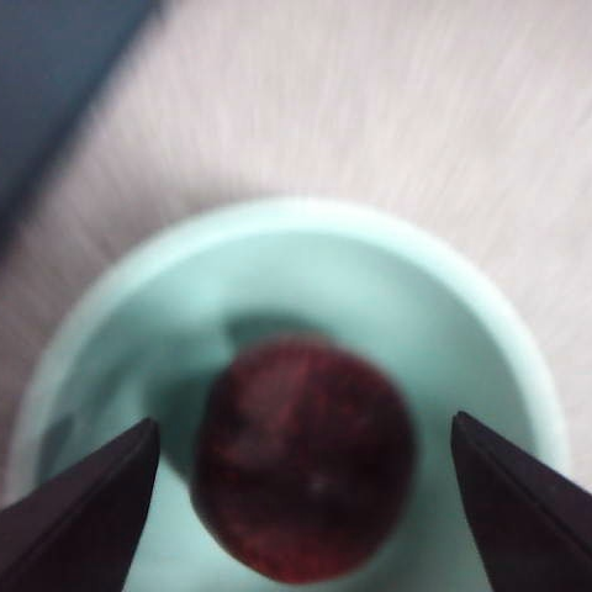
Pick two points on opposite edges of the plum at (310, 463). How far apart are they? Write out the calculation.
Actual span ≈ 5.2 cm
Edge pixels: (197, 437), (409, 486)
Apparent span = √((409 − 197)² + (486 − 437)²) = 218 px
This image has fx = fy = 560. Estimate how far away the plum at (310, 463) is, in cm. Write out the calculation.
Distance from the camera = focal length × actual span ÷ apparent span = 560 × 5.2 ÷ 218 = 13.4 cm
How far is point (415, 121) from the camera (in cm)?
20.1
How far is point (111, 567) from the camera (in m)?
0.100
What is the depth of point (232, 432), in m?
0.128
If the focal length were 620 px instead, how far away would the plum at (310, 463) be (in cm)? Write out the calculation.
Distance from the camera = focal length × actual span ÷ apparent span = 620 × 5.2 ÷ 218 = 14.8 cm
